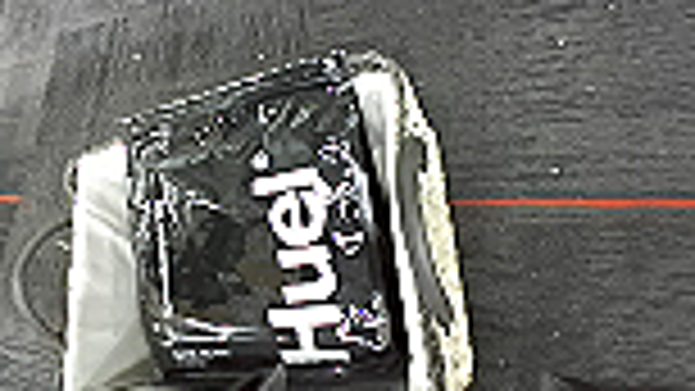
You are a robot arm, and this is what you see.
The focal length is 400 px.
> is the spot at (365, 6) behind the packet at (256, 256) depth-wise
Yes
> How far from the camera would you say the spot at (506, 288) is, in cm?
40.5 cm
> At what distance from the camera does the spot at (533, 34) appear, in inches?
17.8 in
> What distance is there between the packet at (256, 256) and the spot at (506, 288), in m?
0.252 m
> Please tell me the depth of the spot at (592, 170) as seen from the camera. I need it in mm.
398 mm
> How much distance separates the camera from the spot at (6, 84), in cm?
88.3 cm
